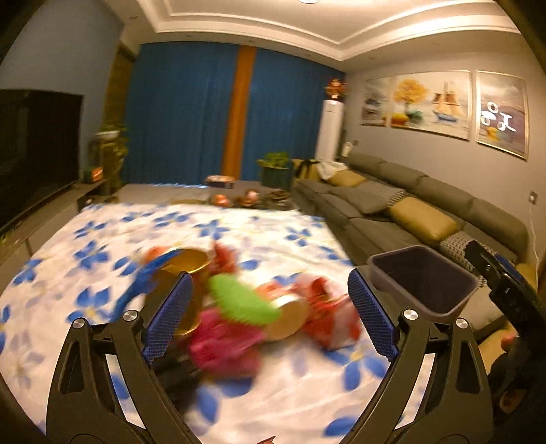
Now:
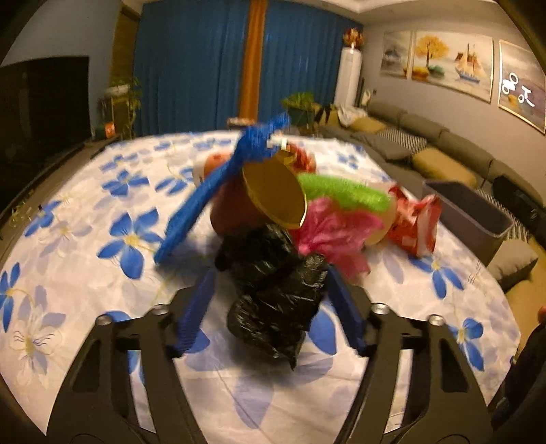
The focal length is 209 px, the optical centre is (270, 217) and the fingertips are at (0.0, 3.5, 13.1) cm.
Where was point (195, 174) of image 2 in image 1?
[138, 263]
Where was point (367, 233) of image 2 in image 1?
[246, 344]
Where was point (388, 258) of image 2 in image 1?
[297, 351]
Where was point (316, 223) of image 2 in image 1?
[206, 330]
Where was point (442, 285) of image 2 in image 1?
[356, 376]
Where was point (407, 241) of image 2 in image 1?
[320, 336]
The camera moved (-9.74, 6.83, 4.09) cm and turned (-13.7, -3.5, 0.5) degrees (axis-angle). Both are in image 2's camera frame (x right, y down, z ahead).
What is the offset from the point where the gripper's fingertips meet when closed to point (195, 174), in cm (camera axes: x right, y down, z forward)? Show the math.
In image 1: (138, 263)
Lens distortion: too large to triangulate
Estimated depth ~ 28.1 cm
Right of the camera ~ -10.8 cm
Down from the camera ~ -6.2 cm
Offset = (right, down, depth) - fingertips = (-10.8, -6.2, 28.1) - (0.0, 3.5, 13.1) = (-10.8, -9.7, 15.0) cm
Between the fingers? no
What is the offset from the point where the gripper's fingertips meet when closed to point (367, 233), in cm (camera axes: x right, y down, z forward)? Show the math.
In image 1: (246, 344)
Lens distortion: too large to triangulate
Estimated depth ~ 17.2 cm
Right of the camera ~ 8.7 cm
Down from the camera ~ 1.4 cm
Offset = (right, down, depth) - fingertips = (8.7, 1.4, 17.2) - (0.0, 3.5, 13.1) = (8.7, -2.1, 4.1) cm
Between the fingers? no
